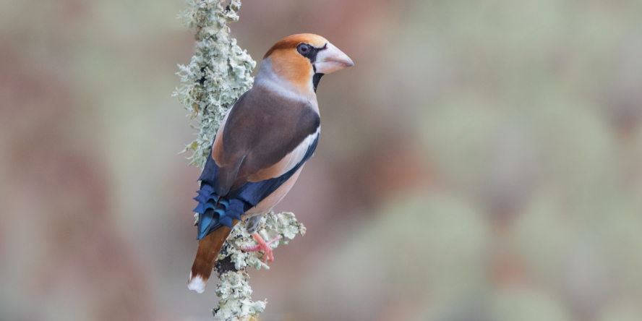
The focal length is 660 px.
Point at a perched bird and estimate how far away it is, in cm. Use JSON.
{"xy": [262, 146], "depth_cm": 38.9}
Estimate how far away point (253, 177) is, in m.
0.38
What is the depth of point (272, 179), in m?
0.39
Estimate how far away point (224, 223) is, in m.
0.36
